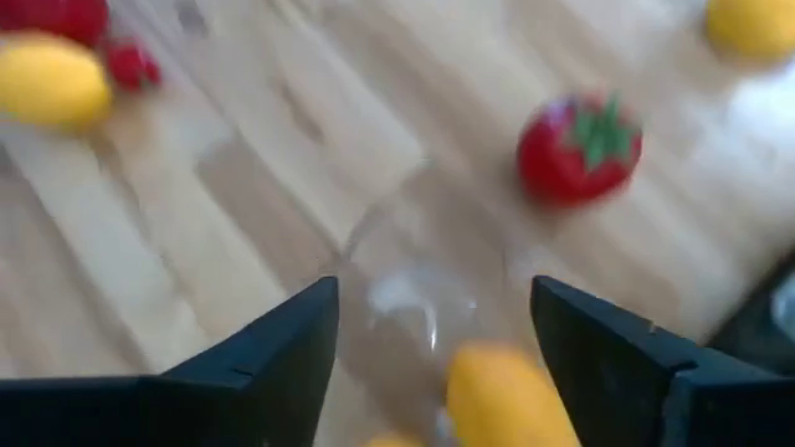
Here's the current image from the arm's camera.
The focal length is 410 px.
For avoiding the small red berry @ (133, 68), which lateral direction is correct for the gripper?
right
If the goal is to move the gripper away from the yellow lemon @ (56, 94), is the correct sideways direction left or right?
right
If we drive the gripper forward 100 mm, do the fingertips go past the point where they'd be even with the small red berry @ (133, 68)? (yes/no)
No
Will moving the gripper forward by 390 mm overshoot the yellow lemon @ (56, 94) at the fingertips? (yes/no)
Yes
